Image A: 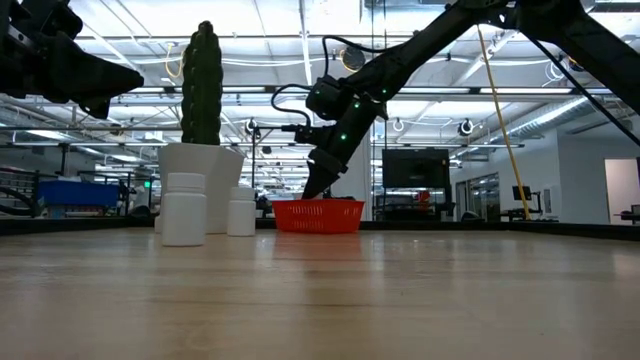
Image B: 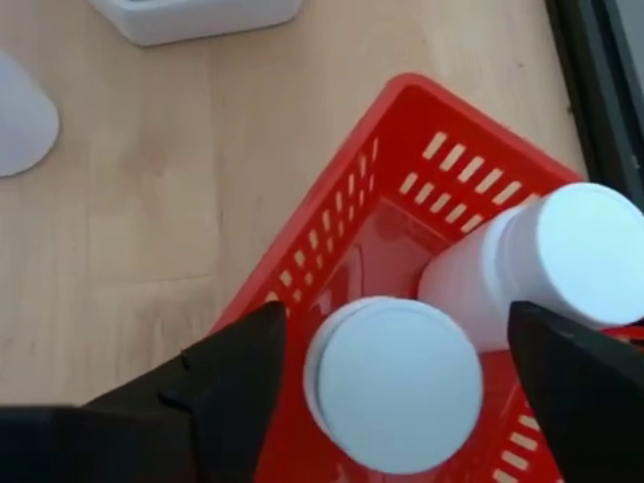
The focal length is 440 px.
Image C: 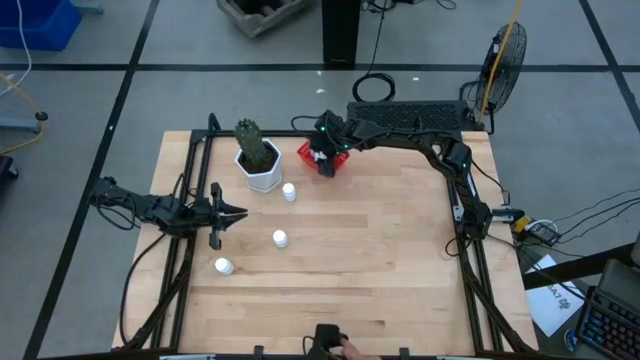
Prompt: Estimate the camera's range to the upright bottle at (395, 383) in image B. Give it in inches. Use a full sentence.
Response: The camera depth at the upright bottle at (395, 383) in image B is 3.6 in.

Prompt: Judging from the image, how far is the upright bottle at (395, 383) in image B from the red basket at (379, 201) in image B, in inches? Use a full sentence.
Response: The upright bottle at (395, 383) in image B and the red basket at (379, 201) in image B sit about 3.5 in from each other.

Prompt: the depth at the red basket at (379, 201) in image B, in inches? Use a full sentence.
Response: Seen from the camera, the red basket at (379, 201) in image B lies at a depth of 6.6 in.

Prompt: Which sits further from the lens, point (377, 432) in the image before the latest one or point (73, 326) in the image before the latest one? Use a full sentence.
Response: Comparing point (73, 326) in the image before the latest one with point (377, 432) in the image before the latest one, the object at greater depth is point (73, 326) in the image before the latest one.

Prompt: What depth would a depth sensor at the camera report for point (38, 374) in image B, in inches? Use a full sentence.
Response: The camera sees point (38, 374) in image B at a depth of 5.9 in.

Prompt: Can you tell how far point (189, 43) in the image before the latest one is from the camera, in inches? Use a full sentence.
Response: Looking through the camera, point (189, 43) in the image before the latest one is about 7.2 in away.

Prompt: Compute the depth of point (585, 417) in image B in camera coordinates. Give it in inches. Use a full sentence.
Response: Seen from the camera, point (585, 417) in image B lies at a depth of 2.9 in.

